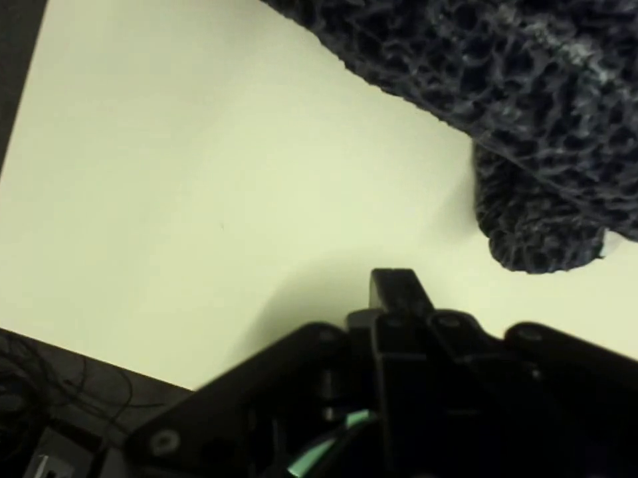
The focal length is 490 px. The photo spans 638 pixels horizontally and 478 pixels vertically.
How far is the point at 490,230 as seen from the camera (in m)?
0.35

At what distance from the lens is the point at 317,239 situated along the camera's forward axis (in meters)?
0.38

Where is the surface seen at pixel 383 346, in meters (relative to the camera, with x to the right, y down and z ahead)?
(0.015, 0.025, 0.114)

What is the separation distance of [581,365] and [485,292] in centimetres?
33.0

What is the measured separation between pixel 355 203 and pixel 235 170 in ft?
0.30

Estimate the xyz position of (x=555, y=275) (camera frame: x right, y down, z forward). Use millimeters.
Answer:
(199, 31, 420)

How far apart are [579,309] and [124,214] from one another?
1.305ft

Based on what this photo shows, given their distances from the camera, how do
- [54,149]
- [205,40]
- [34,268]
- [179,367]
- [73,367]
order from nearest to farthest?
[205,40] < [54,149] < [34,268] < [179,367] < [73,367]

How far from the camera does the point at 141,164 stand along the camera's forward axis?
1.107 feet

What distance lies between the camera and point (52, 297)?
408 mm

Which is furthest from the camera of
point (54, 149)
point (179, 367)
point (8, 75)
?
point (8, 75)

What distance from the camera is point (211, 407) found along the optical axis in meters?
0.09

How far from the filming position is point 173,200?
35.6cm

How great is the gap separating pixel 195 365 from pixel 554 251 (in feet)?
1.09

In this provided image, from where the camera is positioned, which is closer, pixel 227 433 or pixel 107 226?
pixel 227 433

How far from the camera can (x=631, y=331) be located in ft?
1.54

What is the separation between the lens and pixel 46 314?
42.1 cm

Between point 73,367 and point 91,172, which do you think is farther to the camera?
point 73,367

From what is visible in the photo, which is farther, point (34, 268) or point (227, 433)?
point (34, 268)

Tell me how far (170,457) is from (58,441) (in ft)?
6.85

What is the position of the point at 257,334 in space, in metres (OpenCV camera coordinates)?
(-0.057, 0.089, 0.448)

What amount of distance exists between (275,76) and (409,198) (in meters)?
0.13

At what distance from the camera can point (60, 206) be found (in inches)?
13.96
